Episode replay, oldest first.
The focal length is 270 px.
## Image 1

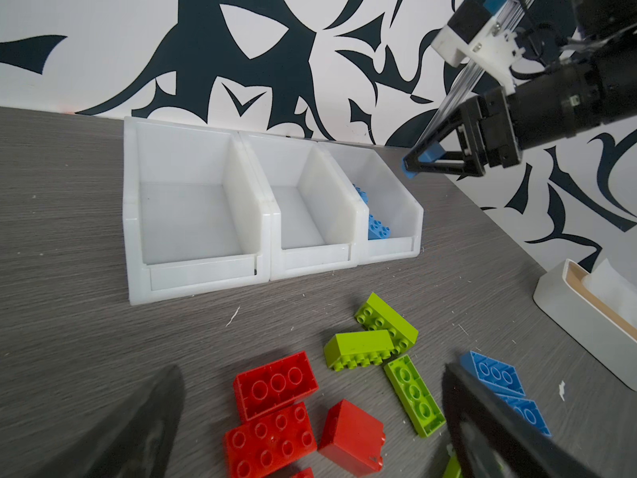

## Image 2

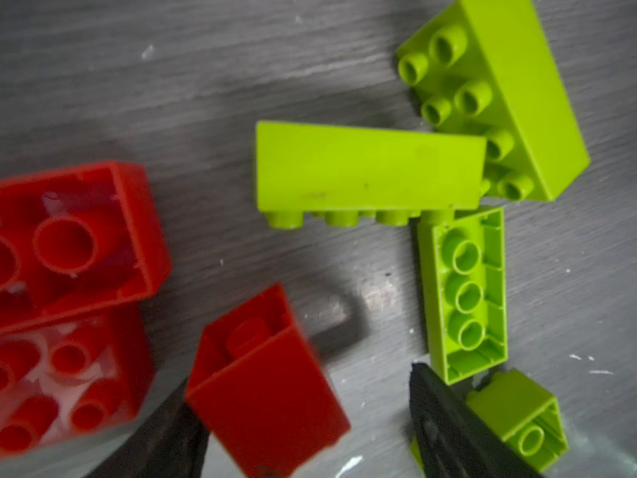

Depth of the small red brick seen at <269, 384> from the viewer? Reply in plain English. Its depth is about 7.0 cm.
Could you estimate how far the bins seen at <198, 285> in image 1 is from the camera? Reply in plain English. The bins seen at <198, 285> in image 1 sits about 23.7 cm away.
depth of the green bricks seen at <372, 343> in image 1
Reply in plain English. About 27.2 cm from the camera.
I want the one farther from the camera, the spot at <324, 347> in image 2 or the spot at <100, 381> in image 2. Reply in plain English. The spot at <324, 347> in image 2 is deeper.
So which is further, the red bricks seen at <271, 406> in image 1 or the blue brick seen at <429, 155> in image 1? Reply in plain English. the blue brick
